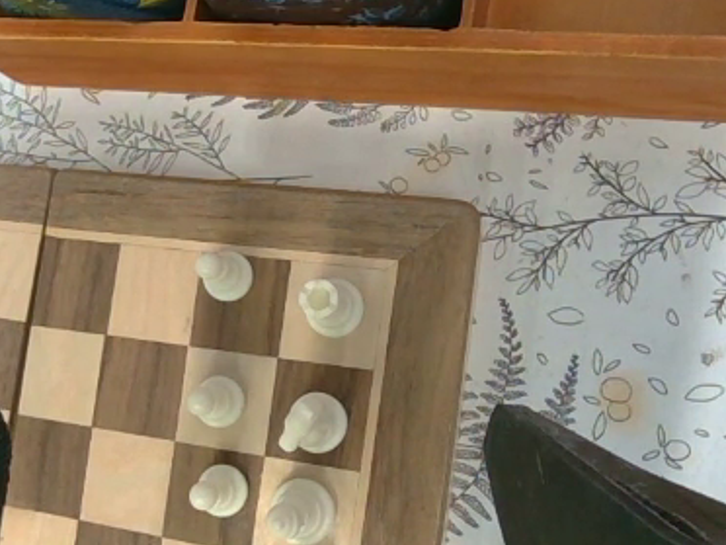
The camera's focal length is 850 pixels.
Is the spot at 646,53 further away from the camera than the spot at 518,264? (yes/no)
No.

Under 20 cm from the camera, the spot at 615,225? (yes/no)
No.

Does the spot at 301,280 lie beyond 40 cm of the camera? (yes/no)
No.

More than 60 cm between the camera and the spot at 570,30? (yes/no)
No.

How far away from the viewer does the spot at 527,477 sit?
13.2 cm.

What depth does the camera see the spot at 486,139 at?
28.6 cm.

